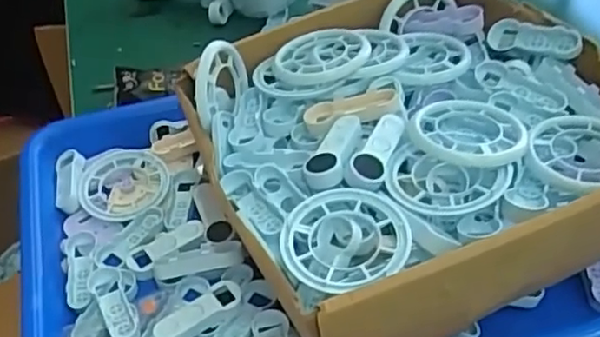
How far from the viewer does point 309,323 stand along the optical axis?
0.267 m

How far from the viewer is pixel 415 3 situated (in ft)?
1.332

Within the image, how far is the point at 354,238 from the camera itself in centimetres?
29.4

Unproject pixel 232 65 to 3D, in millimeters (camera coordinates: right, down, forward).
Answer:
(-40, -59, 377)

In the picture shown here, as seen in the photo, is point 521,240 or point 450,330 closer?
point 521,240

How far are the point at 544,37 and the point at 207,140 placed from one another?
0.194 metres

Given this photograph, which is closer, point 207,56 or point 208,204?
point 207,56

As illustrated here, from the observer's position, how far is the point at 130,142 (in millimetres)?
441

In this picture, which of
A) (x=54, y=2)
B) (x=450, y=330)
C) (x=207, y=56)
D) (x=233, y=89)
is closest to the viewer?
(x=450, y=330)

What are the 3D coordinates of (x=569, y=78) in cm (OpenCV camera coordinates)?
(14.2, -4.7, 35.8)

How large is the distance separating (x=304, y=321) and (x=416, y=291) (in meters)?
0.048

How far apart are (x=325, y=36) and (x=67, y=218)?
0.194m

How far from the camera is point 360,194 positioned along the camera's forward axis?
30.7 cm

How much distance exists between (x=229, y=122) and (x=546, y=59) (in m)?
0.176

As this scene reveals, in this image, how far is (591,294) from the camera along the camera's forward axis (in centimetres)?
33.9

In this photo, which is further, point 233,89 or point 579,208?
point 233,89

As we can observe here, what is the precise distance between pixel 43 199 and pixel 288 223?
190mm

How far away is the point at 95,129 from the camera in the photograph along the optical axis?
1.428 feet

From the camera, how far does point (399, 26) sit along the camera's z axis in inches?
16.06

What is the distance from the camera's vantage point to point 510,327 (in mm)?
325

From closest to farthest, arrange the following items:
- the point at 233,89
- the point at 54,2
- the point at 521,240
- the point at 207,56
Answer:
the point at 521,240 < the point at 207,56 < the point at 233,89 < the point at 54,2

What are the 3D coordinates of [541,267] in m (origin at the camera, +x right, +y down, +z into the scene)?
(0.107, 0.045, 0.295)

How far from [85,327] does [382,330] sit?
159 millimetres
